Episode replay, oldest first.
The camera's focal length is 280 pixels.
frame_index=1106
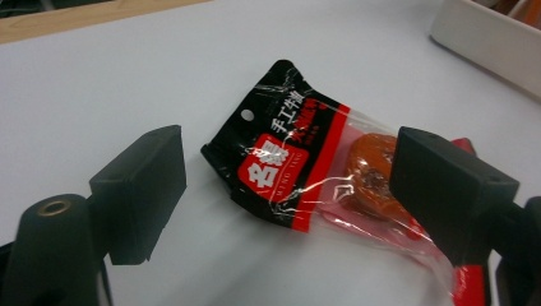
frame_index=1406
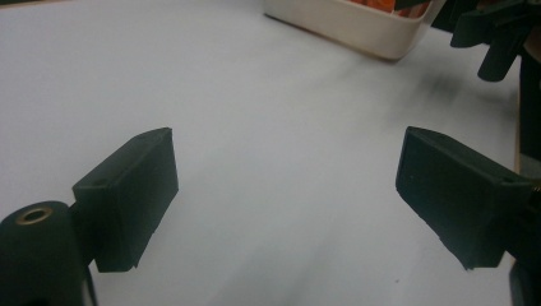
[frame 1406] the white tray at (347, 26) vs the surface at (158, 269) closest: surface at (158, 269)
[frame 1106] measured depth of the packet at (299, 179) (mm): 150
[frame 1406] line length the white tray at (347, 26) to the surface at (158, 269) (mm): 334
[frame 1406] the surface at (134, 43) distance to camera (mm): 288
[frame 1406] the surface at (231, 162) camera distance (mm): 182
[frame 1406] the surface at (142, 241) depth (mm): 71
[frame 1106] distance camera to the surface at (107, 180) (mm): 66
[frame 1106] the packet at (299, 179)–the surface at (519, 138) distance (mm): 206
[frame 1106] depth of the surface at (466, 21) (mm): 267
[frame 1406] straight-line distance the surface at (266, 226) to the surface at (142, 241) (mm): 87
